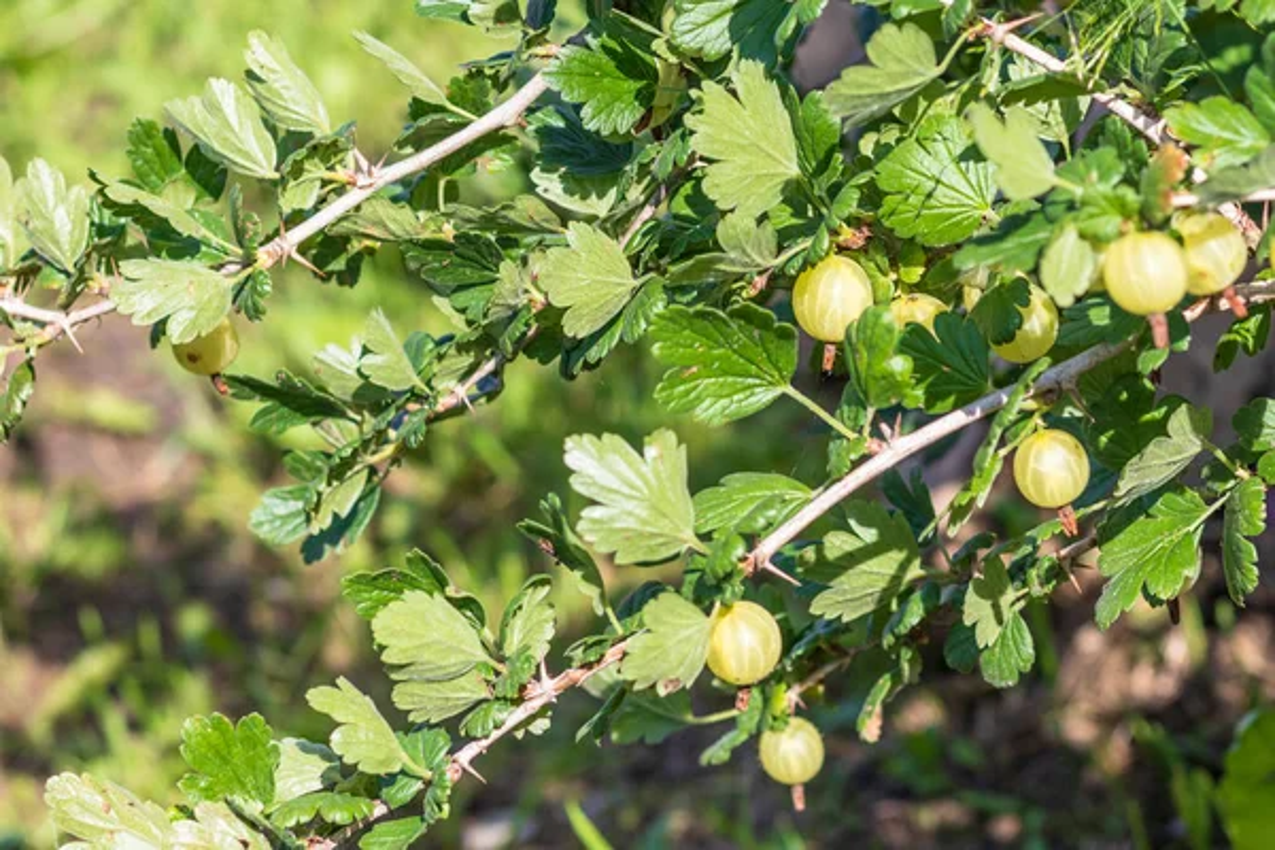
Is the camera closer to the ripe yellow-green gooseberry seen at x=1146, y=273 than to the green leaf seen at x=744, y=143? yes
Is the camera closer to the twig seen at x=402, y=171 than to the point at x=1157, y=226? no
Quick one: depth of the point at x=528, y=43? 47.9cm
Please report the distance between the lens and the point at x=632, y=468. 44.5cm
Tell me if the point at x=910, y=52 is nearer to the camera than 30cm. no
